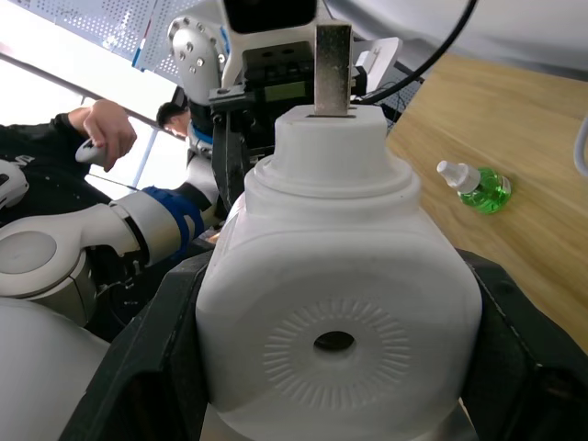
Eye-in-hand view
- distance camera to the surface at <312, 148> (cm): 6.5
- the surface at <536, 244>/the surface at <43, 356> farther from lens: surface at <536, 244>
- range offset the surface at <369, 66> behind the surface at <288, 240> (cm): 72.8
- depth of the surface at <186, 47> (cm): 26.3
